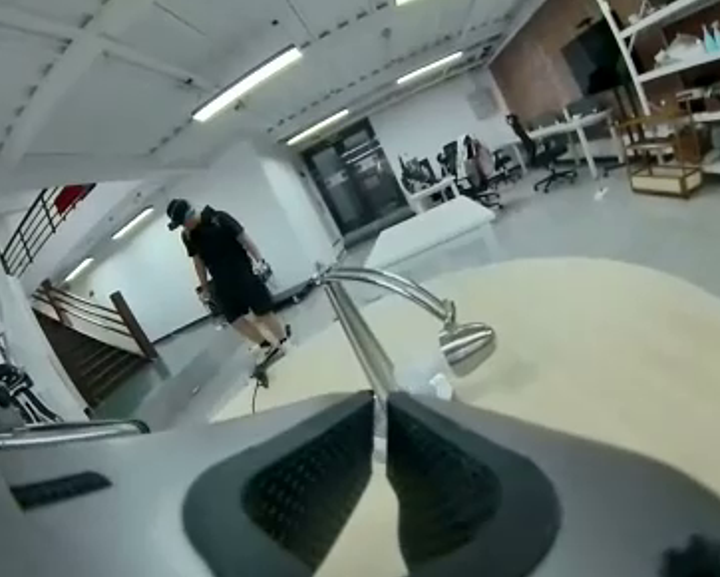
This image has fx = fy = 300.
Between the point at column 368, row 223 and the point at column 597, row 86, the one that lies farther from the camera is the point at column 368, row 223.
Between the point at column 561, row 16 and the point at column 243, row 20, the one that lies farther from the camera is the point at column 561, row 16.
Between the point at column 189, row 285 and the point at column 486, row 2, the one that lies farther from the camera is the point at column 189, row 285.
Relative to the camera, the point at column 555, row 227 sits at a depth of 2.5 meters.
